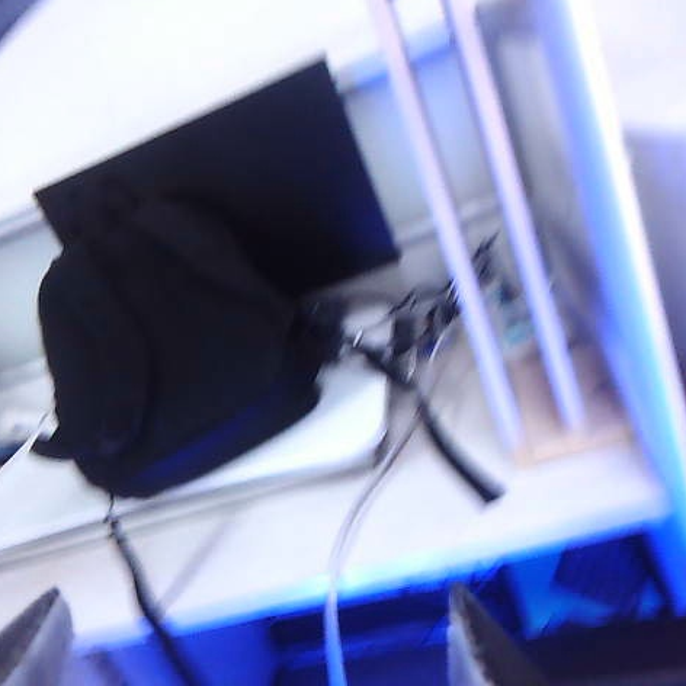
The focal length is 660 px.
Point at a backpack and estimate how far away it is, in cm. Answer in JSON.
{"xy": [182, 359], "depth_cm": 87.2}
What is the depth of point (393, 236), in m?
1.047
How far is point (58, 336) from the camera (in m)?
0.893
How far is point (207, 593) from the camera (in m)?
0.738
